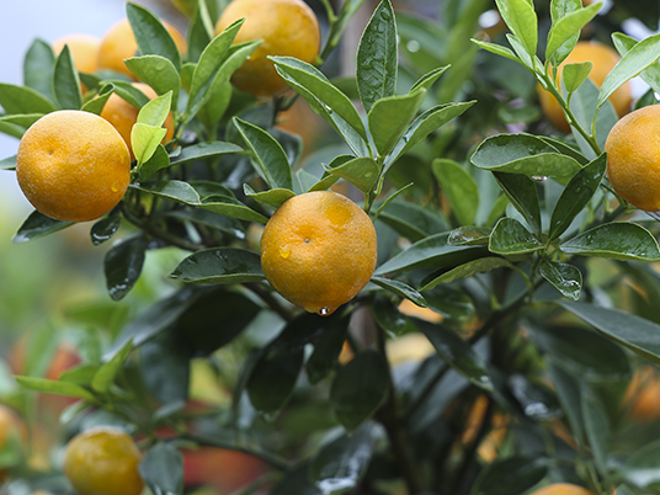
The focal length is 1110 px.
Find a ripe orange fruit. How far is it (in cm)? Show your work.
Pixel: (319, 250)
Opposite edges: (307, 310), (330, 192)
Size in pixels = sqrt((330 - 307)**2 + (310 - 192)**2) = 120 px
Real size ~ 3.9 cm
Depth = focal length * real size / size in pixels = 1110 * 3.9 / 120 = 36.1 cm
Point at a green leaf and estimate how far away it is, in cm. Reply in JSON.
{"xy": [640, 338], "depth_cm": 42.7}
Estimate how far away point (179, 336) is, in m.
0.486
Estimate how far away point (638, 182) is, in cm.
36.6
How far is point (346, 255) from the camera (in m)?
0.362
